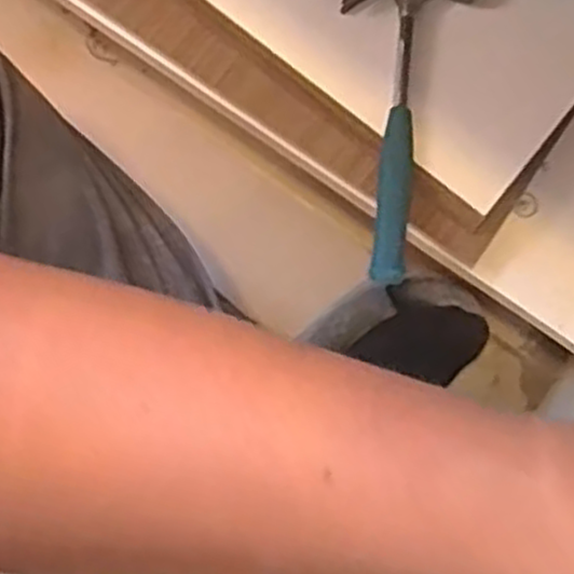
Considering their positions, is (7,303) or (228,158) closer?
(7,303)

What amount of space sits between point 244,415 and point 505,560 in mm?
68

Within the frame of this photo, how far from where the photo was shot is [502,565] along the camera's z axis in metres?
0.188

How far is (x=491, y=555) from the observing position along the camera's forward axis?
7.43 inches

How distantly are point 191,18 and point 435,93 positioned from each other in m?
0.206

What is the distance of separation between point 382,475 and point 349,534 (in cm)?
1.6

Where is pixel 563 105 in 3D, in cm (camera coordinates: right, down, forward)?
(21.3, -14.1, 61.9)

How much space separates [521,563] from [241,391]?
7.6 cm

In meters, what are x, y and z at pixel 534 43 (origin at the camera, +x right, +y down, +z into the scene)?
(0.196, -0.192, 0.630)

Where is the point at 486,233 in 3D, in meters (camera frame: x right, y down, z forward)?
(0.153, -0.042, 0.629)

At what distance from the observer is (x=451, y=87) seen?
627 millimetres

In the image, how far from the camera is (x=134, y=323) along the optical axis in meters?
0.229

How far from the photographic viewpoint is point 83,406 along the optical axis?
0.711ft

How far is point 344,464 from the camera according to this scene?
0.199 meters

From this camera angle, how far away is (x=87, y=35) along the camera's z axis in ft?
2.733

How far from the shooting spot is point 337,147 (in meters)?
0.638

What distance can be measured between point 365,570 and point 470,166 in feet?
1.496

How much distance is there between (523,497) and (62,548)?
0.388 feet

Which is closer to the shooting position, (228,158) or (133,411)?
(133,411)

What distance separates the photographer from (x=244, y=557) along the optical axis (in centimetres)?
21.2
